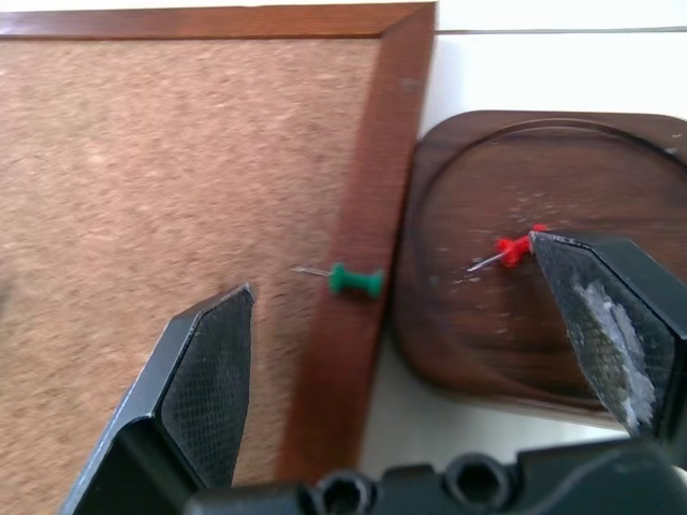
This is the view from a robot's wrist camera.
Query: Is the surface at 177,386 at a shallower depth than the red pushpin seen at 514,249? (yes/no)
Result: Yes
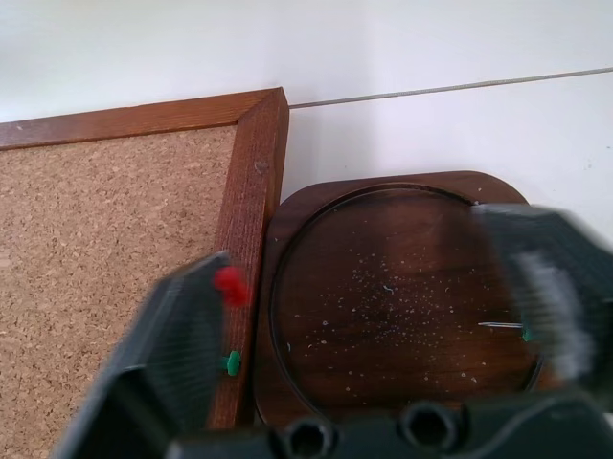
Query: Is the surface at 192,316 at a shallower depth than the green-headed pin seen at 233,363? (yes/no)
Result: Yes
